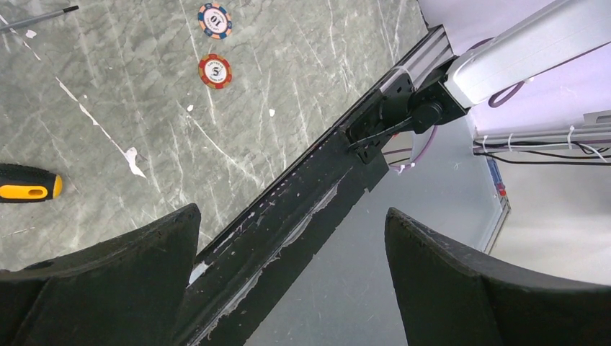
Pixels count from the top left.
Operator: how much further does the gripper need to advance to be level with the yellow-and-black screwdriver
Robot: 6 cm
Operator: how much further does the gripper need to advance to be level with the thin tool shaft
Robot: 18 cm
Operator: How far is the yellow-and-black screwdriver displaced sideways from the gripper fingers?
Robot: Left: 21 cm
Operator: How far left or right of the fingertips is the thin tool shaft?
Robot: Left: 23 cm
